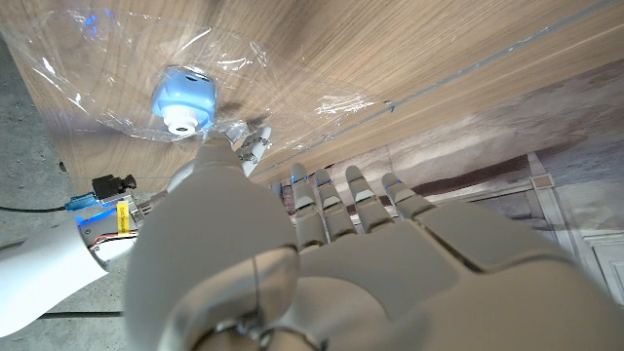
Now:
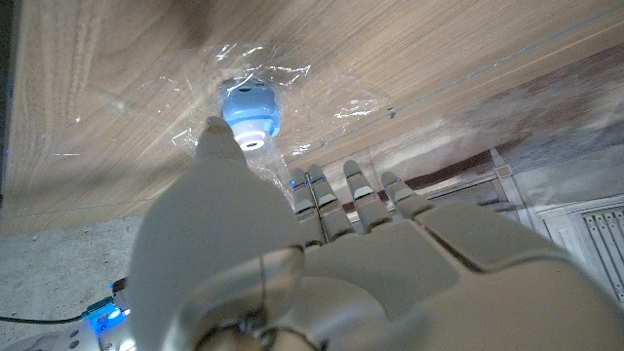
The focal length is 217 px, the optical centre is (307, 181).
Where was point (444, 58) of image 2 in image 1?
[421, 42]
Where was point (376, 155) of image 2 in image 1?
[395, 153]
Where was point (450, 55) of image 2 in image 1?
[428, 39]
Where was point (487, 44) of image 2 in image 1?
[475, 24]
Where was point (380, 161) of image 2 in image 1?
[399, 160]
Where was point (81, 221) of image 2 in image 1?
hidden
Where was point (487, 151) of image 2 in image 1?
[524, 156]
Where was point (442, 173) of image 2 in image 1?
[465, 178]
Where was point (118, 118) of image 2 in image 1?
[107, 101]
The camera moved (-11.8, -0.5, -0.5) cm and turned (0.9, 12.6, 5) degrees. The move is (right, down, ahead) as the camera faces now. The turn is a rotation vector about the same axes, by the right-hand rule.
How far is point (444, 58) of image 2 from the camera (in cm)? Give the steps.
Match in image 1: (421, 42)
Lens distortion: small, but non-square pixels can throw off triangulation
Depth by eye ≈ 28.6 cm
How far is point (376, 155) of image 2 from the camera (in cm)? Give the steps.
Match in image 1: (395, 153)
Lens distortion: small
Without the rotation = (395, 153) rotated by (-0.9, -12.6, -5) degrees = (341, 153)
Parallax in x = 341 - 376 = -35 px
Pixels from centre = 341 - 307 = 34 px
Depth = (focal length * move right - pixels from centre * move ahead) / parallax = (217 * (-11.8) - 34 * (-0.5)) / (-35) = (-2560.6 - (-17)) / (-35) = -2543.6 / (-35) = 72.7 cm
